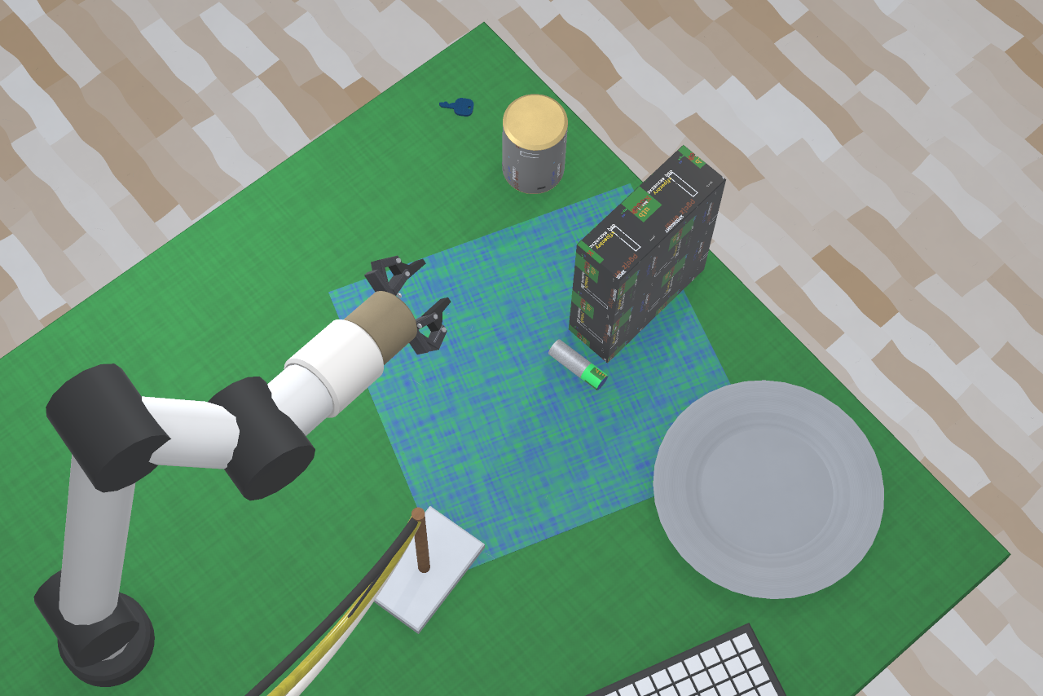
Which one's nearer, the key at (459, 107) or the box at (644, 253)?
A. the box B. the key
A
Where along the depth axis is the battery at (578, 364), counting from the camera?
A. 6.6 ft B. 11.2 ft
A
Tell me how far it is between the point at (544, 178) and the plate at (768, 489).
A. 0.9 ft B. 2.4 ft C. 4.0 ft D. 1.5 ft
D
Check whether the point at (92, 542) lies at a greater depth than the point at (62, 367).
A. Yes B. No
B
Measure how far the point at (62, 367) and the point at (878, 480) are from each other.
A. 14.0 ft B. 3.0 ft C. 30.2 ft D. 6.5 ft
B
